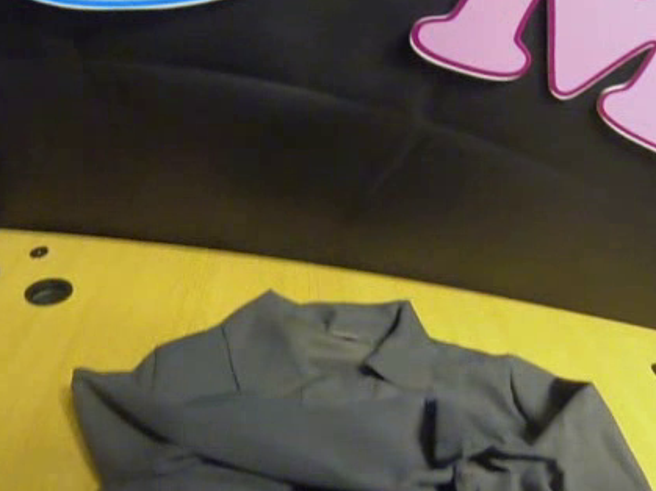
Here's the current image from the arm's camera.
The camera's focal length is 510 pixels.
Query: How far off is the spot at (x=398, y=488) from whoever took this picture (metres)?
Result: 0.299m
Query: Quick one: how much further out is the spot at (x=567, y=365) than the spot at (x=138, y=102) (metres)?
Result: 0.103m
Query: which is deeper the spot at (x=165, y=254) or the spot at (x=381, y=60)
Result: The spot at (x=165, y=254)
